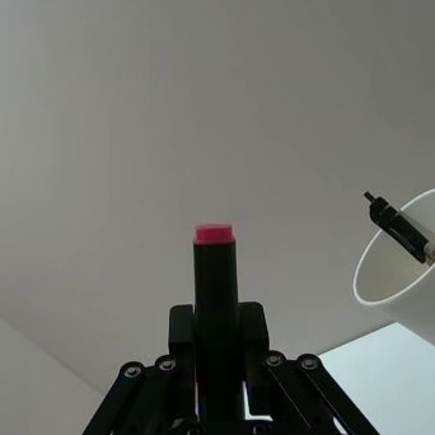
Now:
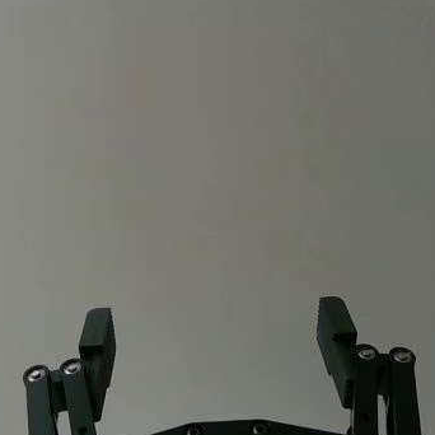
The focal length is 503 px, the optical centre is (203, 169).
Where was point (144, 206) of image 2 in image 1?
[235, 38]
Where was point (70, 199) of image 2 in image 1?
[179, 59]
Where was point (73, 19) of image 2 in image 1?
out of view
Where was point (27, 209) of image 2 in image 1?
[148, 83]
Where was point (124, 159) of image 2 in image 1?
[211, 8]
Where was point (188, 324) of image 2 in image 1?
[292, 116]
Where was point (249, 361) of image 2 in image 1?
[343, 123]
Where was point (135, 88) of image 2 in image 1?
out of view
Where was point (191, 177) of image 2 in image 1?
out of view
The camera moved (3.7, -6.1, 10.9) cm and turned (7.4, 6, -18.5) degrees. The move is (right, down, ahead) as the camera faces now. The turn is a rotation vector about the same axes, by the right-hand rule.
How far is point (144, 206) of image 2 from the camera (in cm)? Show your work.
Match in image 1: (235, 38)
Lens distortion: small
With the camera's turn undone = (235, 38) rotated by (-7.4, -6, 18.5) degrees = (212, 113)
Parallax in y = 113 − 206 = -93 px
Pixels from centre = 113 − 169 = -56 px
Depth = (focal length × move down − pixels from centre × move ahead) / parallax = (503 × (-6.1) − (-56) × 10.9) / (-93) = (-3068.3 − (-610.4)) / (-93) = -2457.9 / (-93) = 26.4 cm
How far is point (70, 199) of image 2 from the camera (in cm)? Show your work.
Match in image 1: (179, 59)
Lens distortion: small
With the camera's turn undone = (179, 59) rotated by (-7.4, -6, 18.5) degrees = (153, 114)
Parallax in y = 114 − 199 = -85 px
Pixels from centre = 114 − 169 = -55 px
Depth = (focal length × move down − pixels from centre × move ahead) / parallax = (503 × (-6.1) − (-55) × 10.9) / (-85) = (-3068.3 − (-599.5)) / (-85) = -2468.8 / (-85) = 29.0 cm
